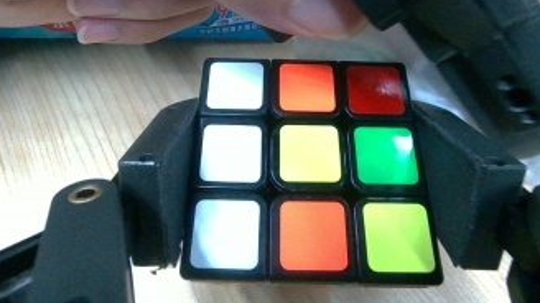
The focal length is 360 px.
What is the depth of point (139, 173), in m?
0.061
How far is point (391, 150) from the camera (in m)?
0.079
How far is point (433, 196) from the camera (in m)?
0.074
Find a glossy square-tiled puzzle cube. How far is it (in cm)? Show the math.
Pixel: (308, 211)
Opposite edges: (192, 168), (424, 174)
Apparent span = sqrt((424 - 192)^2 + (174 - 168)^2) = 232 px
Real span: about 5.0 cm
Distance from the camera = focal length * real span / apparent span = 360 * 5.0 / 232 = 7.8 cm
